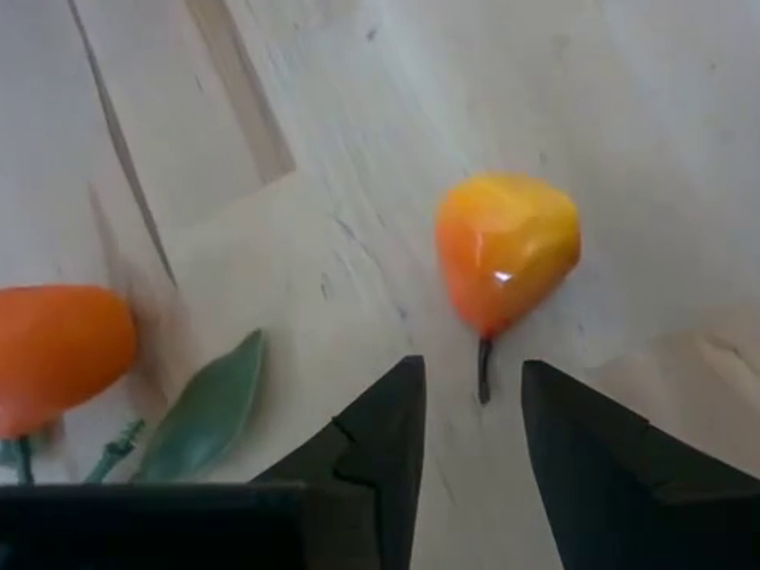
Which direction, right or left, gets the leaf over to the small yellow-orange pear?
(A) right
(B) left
A
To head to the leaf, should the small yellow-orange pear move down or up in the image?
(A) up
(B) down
B
